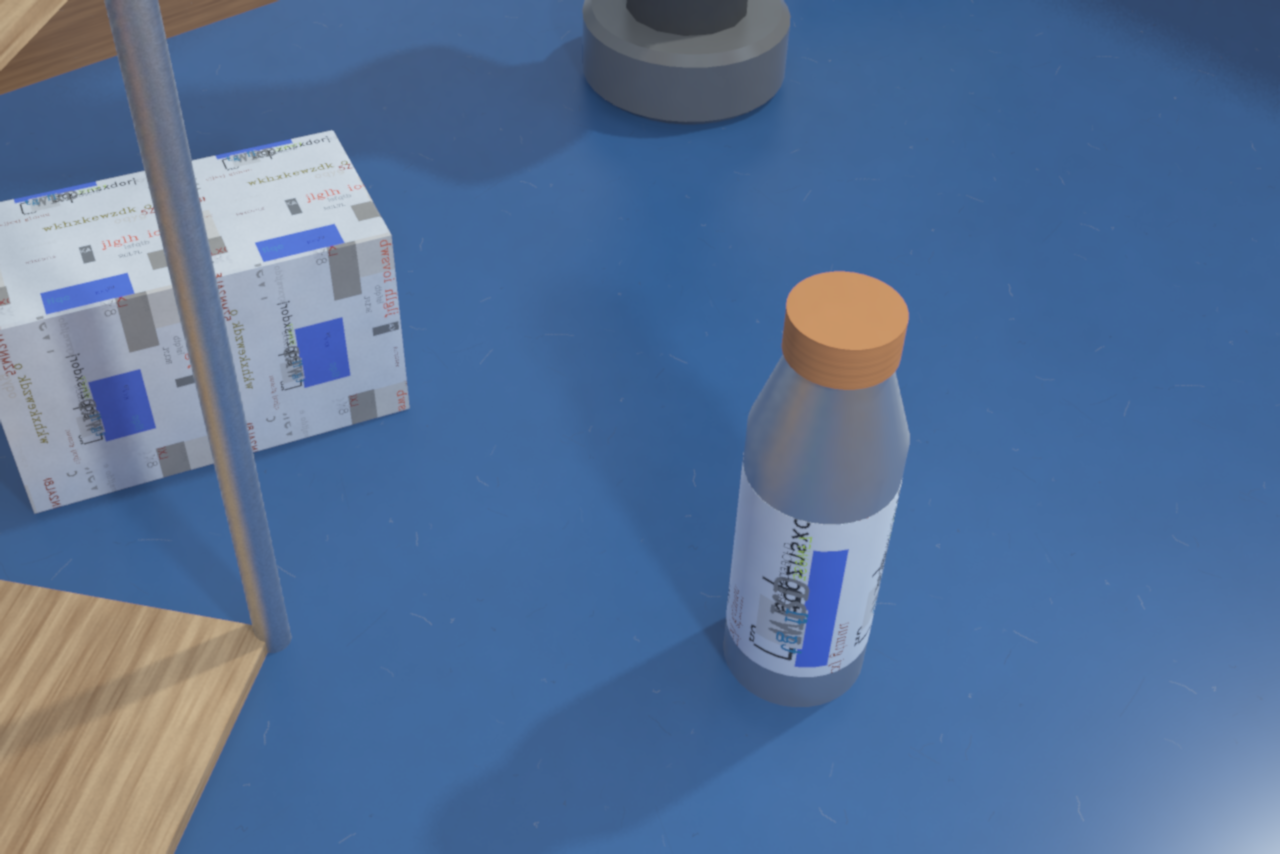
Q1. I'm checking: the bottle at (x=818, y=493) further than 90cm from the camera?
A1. Nope

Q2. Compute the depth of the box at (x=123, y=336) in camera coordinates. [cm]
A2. About 46.9cm

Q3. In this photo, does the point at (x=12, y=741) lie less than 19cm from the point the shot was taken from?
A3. Nope

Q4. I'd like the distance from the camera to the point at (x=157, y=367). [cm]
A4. About 48.2cm

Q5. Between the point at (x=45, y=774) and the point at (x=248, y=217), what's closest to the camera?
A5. The point at (x=45, y=774)

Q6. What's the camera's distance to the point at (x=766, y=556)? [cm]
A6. About 41.5cm

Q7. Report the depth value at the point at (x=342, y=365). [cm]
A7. About 51.4cm

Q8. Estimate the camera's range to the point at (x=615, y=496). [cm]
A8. About 51.4cm

